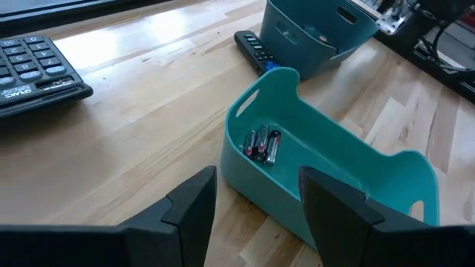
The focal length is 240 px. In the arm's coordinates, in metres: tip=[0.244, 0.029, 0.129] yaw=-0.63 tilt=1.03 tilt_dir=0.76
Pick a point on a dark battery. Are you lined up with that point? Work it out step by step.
Dark battery: pixel (260, 154)
Spot straight below the gripper: (205, 249)
Error right in the picture ~ 0.052 m
Error up in the picture ~ 0.104 m
Picture right, in the arm's axes = (cos(yaw), sin(yaw)) = (cos(-0.63), sin(-0.63)) = (0.808, -0.589)
Picture up, in the arm's axes = (-sin(yaw), cos(yaw)) = (0.589, 0.808)
Move = error right * picture right + error up * picture up = 0.052 * (0.808, -0.589) + 0.104 * (0.589, 0.808) = (0.103, 0.053) m
Goal = tip + move = (0.244, 0.029) + (0.103, 0.053) = (0.347, 0.082) m
Distance to move = sqrt(0.103**2 + 0.053**2) = 0.116 m
Lined up (within 0.02 m)? 0.116 >= 0.02, so no
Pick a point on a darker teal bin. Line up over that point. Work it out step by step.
Darker teal bin: pixel (291, 24)
Spot straight below the gripper: (205, 249)
Error right in the picture ~ 0.085 m
Error up in the picture ~ 0.293 m
Picture right, in the arm's axes = (cos(yaw), sin(yaw)) = (cos(-0.63), sin(-0.63)) = (0.808, -0.589)
Picture up, in the arm's axes = (-sin(yaw), cos(yaw)) = (0.589, 0.808)
Move = error right * picture right + error up * picture up = 0.085 * (0.808, -0.589) + 0.293 * (0.589, 0.808) = (0.241, 0.187) m
Goal = tip + move = (0.244, 0.029) + (0.241, 0.187) = (0.485, 0.216) m
Distance to move = sqrt(0.241**2 + 0.187**2) = 0.305 m
Lined up before moving (within 0.02 m)? 0.305 >= 0.02, so no
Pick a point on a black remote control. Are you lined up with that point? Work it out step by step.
Black remote control: pixel (263, 60)
Spot straight below the gripper: (205, 249)
Error right in the picture ~ 0.061 m
Error up in the picture ~ 0.273 m
Picture right, in the arm's axes = (cos(yaw), sin(yaw)) = (cos(-0.63), sin(-0.63)) = (0.808, -0.589)
Picture up, in the arm's axes = (-sin(yaw), cos(yaw)) = (0.589, 0.808)
Move = error right * picture right + error up * picture up = 0.061 * (0.808, -0.589) + 0.273 * (0.589, 0.808) = (0.210, 0.185) m
Goal = tip + move = (0.244, 0.029) + (0.210, 0.185) = (0.454, 0.214) m
Distance to move = sqrt(0.210**2 + 0.185**2) = 0.280 m
Lined up (within 0.02 m)? 0.280 >= 0.02, so no
